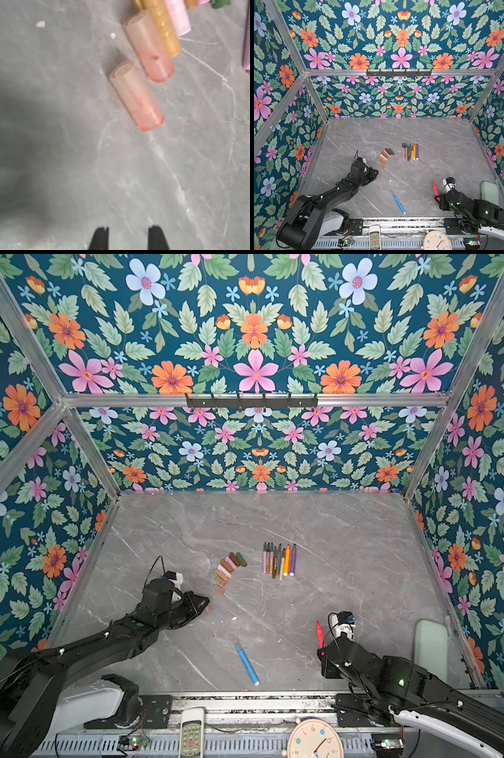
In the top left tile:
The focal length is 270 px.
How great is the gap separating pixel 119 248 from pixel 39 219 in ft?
0.18

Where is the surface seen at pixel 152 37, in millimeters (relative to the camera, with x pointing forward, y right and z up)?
(136, 14, 43)

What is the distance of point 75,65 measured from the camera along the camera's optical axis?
123mm

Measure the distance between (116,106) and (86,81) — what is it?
2.3cm

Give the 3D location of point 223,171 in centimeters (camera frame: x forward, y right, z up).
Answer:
(23.3, 8.5, -3.6)

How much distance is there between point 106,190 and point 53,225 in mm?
30

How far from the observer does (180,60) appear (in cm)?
17.8

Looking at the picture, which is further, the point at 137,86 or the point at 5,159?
the point at 137,86

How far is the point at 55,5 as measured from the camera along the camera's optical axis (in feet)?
0.37

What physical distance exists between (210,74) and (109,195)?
0.12 metres

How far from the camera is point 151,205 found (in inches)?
6.69

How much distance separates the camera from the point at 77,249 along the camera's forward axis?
13.5 cm

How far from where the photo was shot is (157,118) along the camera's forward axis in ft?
0.48

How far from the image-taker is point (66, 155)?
0.12m

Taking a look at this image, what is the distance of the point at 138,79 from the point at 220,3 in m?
0.11

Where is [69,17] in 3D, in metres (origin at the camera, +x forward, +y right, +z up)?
(0.118, -0.025, 0.046)

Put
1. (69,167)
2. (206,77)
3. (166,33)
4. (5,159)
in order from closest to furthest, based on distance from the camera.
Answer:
(5,159), (69,167), (166,33), (206,77)

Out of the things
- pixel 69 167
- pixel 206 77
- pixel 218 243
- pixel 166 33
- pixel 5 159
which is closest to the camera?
pixel 5 159

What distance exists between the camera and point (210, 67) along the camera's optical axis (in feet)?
0.68

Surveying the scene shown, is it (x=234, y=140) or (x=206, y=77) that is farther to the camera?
(x=234, y=140)

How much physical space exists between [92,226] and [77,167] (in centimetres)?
3.0

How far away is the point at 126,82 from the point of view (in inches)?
5.15
